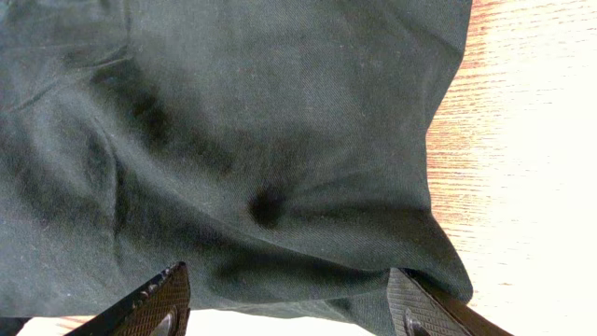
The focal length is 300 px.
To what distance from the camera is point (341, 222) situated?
13.3 centimetres

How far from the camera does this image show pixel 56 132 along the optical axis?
19.0 centimetres

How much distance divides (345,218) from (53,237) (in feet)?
0.579

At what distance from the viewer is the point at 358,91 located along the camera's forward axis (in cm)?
12.7

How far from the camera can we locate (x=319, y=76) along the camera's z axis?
0.432 feet

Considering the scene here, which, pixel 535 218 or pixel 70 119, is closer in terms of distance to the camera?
pixel 535 218

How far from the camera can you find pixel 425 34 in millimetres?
118

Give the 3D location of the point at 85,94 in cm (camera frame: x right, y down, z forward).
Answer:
(-12.5, -4.3, 17.8)

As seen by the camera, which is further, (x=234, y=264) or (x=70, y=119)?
(x=70, y=119)

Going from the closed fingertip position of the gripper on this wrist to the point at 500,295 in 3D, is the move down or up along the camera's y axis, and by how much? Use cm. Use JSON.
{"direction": "down", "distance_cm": 2.3}

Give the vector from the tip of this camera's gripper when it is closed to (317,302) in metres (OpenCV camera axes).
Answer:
(0.011, 0.030, 0.050)

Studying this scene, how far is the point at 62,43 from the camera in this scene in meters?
0.183

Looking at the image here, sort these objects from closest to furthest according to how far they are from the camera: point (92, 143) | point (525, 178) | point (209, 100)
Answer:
point (525, 178), point (209, 100), point (92, 143)

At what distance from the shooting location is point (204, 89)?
15.6cm

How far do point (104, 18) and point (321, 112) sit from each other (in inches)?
5.50

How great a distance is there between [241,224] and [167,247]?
0.049 m

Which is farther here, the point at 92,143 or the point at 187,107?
the point at 92,143

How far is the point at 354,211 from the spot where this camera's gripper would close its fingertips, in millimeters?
48

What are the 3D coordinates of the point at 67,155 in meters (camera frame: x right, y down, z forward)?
(-0.141, -0.007, 0.186)

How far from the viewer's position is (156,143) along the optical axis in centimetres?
16.2

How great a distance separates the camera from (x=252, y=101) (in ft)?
0.484

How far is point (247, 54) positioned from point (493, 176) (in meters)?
0.122

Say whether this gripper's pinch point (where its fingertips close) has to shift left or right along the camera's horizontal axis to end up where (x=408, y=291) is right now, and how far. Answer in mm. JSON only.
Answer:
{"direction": "right", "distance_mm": 30}

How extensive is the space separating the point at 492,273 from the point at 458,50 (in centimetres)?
9.8

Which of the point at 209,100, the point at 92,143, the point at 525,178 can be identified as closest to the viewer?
the point at 525,178

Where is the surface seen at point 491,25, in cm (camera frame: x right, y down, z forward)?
(7.8, -5.6, 11.9)

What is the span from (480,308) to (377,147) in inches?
3.58
